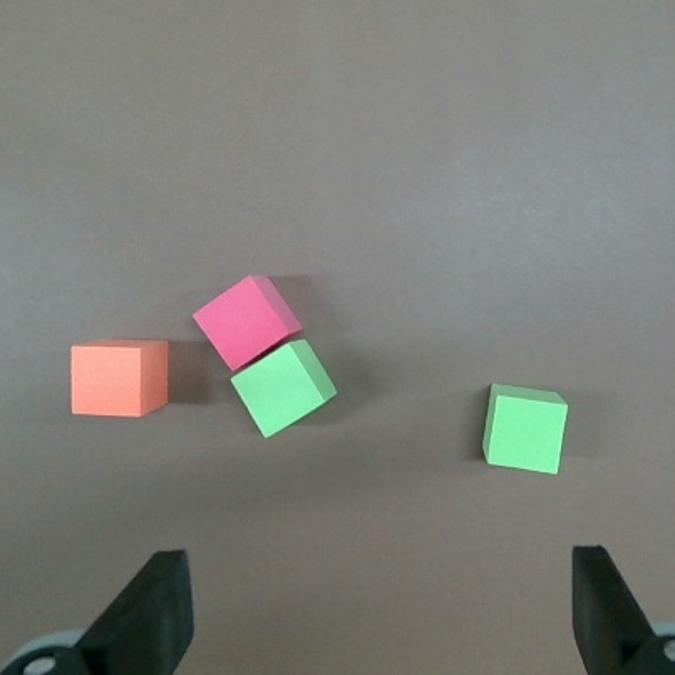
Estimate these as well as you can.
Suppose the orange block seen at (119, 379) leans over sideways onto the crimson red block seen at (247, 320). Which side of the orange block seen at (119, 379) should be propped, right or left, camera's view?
right
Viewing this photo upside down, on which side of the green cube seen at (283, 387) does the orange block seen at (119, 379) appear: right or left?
right
